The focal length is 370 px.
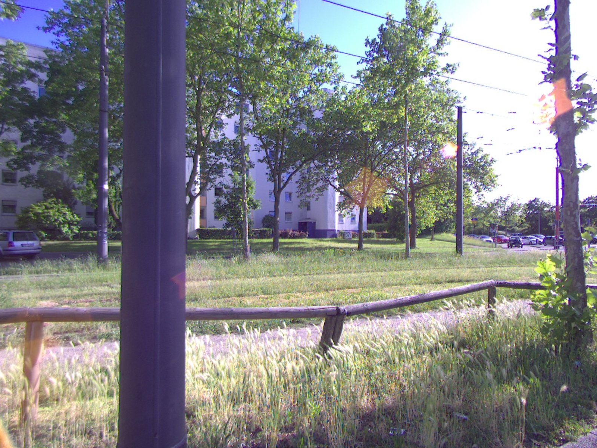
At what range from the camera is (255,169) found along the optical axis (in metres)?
50.2

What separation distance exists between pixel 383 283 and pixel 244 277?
3.79 metres

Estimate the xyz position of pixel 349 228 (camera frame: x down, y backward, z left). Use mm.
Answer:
(592, -53121, -7291)

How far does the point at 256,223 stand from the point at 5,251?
33.6m

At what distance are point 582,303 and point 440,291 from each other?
3566 millimetres

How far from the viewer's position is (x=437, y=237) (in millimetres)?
55180

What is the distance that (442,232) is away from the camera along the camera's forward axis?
64.0 metres

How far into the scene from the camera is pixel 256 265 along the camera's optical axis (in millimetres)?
12146

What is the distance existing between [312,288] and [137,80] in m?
7.29

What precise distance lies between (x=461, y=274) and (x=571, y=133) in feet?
24.2

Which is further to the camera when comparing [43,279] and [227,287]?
[43,279]

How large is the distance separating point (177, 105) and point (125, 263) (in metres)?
9.91

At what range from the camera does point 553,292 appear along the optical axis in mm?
4450

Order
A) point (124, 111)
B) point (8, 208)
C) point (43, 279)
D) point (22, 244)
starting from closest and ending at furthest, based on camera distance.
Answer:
point (124, 111)
point (43, 279)
point (22, 244)
point (8, 208)

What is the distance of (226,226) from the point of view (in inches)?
1663

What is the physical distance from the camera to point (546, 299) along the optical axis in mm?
4598

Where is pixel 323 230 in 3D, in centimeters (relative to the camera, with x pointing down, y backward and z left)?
(92, -5161, -352)

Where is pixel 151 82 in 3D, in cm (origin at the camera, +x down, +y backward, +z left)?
(-68, -185, 74)

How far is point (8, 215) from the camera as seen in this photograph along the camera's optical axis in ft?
114

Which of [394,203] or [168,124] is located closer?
[168,124]

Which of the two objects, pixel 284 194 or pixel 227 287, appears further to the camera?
pixel 284 194

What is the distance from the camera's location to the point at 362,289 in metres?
8.49

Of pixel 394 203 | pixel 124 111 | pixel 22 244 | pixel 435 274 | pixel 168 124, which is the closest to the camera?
pixel 124 111
